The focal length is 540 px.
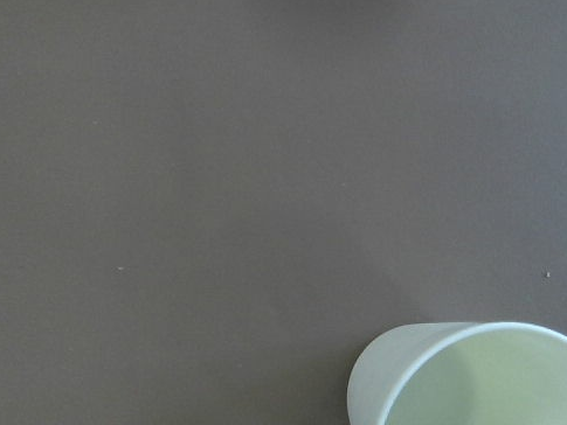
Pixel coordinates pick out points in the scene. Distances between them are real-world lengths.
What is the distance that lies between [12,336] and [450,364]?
6.82 inches

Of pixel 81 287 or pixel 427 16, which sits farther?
pixel 427 16

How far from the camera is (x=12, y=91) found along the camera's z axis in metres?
0.222

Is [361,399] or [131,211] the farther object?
[131,211]

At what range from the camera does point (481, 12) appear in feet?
0.784

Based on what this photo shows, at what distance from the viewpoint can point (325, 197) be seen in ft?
0.743

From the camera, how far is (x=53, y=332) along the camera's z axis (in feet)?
0.703

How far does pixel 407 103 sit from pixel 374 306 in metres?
0.088

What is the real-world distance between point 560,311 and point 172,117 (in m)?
0.184

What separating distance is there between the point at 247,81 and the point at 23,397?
152 mm

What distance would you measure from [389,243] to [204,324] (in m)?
0.083

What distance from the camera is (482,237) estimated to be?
0.753 feet

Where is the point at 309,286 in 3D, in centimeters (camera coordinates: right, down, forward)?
(1.1, 3.0, 22.3)

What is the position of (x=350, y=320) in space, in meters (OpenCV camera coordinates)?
(0.027, 0.044, 0.223)

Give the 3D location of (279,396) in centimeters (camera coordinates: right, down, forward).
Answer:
(-0.1, 7.3, 21.8)

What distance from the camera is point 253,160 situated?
22.6 centimetres

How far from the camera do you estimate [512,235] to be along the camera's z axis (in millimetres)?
231

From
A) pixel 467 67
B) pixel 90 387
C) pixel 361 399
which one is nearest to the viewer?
pixel 361 399

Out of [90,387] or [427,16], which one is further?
[427,16]

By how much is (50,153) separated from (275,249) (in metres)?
0.097

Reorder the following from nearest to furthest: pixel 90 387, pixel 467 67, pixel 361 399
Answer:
pixel 361 399 < pixel 90 387 < pixel 467 67

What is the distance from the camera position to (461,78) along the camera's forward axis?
0.235 metres

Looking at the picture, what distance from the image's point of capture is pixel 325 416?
219mm
